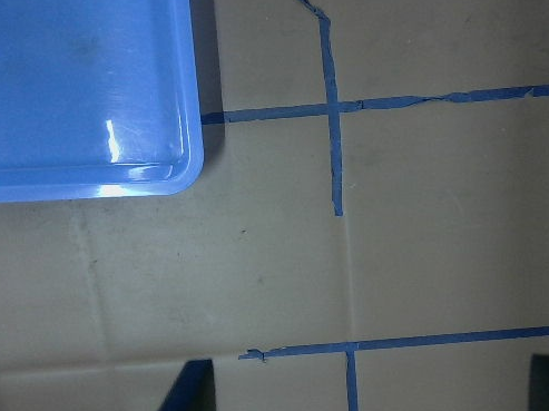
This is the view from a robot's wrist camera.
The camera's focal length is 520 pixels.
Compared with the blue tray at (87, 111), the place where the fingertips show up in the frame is lower.
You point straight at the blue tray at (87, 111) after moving 23.3 centimetres left and 8.6 centimetres up.
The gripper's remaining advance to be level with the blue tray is 31.8 centimetres.
